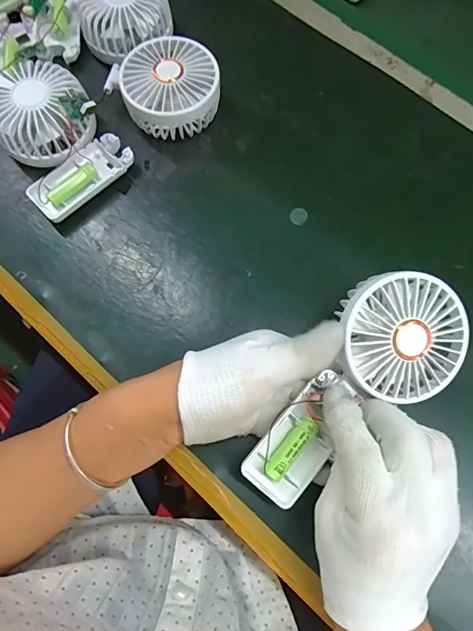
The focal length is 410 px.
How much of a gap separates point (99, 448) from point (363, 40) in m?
0.465

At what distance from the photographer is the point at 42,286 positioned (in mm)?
353

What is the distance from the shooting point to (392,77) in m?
0.417

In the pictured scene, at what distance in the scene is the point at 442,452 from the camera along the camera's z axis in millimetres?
244

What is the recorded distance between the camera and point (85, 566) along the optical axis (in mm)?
300

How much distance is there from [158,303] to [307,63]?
0.290m

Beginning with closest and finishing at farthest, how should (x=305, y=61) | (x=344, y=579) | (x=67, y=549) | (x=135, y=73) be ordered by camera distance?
1. (x=344, y=579)
2. (x=67, y=549)
3. (x=135, y=73)
4. (x=305, y=61)

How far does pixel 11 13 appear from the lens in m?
0.420

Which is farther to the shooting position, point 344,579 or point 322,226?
point 322,226

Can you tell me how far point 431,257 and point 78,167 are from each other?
0.324 metres

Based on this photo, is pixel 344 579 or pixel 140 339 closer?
pixel 344 579

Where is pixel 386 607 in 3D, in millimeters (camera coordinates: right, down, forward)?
(82, 160, 228)

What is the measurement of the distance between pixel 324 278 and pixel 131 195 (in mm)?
191

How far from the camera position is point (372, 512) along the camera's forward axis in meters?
0.223

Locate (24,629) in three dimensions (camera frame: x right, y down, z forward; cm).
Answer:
(-11.9, 17.7, 23.2)

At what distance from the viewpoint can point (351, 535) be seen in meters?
0.230

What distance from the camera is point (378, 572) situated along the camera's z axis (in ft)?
0.718

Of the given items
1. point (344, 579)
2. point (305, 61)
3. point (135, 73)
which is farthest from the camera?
point (305, 61)

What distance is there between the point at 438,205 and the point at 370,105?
0.402 feet

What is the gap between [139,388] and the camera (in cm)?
26.8

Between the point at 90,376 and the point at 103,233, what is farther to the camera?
the point at 103,233

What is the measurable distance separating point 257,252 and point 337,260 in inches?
2.76

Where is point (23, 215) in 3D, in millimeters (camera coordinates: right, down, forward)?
(-192, -89, 369)
